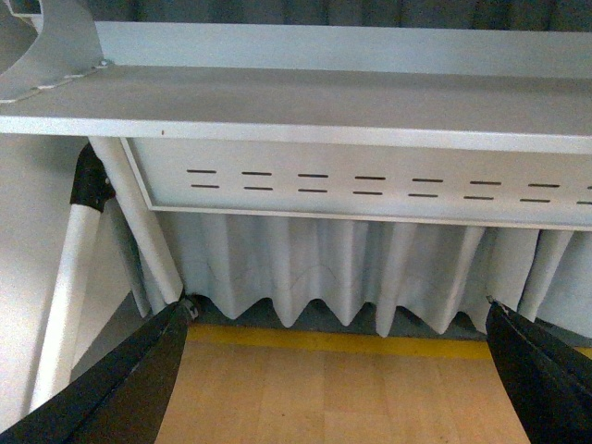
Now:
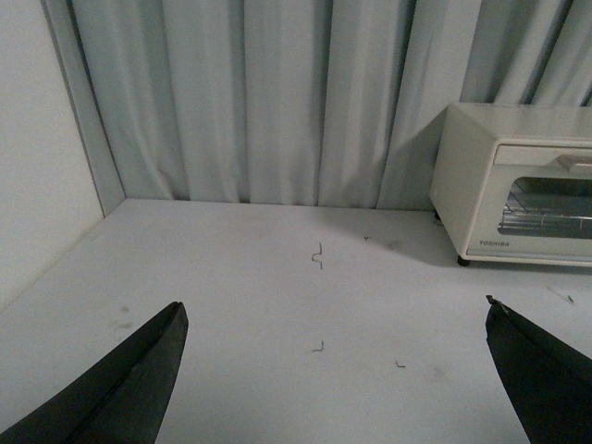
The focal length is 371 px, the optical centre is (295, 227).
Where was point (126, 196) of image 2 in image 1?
hidden
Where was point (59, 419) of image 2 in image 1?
on the gripper
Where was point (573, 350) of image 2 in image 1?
on the gripper
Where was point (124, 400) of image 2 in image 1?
on the gripper
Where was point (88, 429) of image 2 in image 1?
on the gripper
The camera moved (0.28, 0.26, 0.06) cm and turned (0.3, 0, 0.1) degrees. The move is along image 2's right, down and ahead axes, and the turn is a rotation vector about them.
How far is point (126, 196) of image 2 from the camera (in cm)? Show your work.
Match in image 1: hidden, so can't triangulate
Depth ≈ 71.0 cm
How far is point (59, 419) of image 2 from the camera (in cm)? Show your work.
Match in image 1: it moves with the camera, so can't triangulate
Depth ≈ 6.1 cm
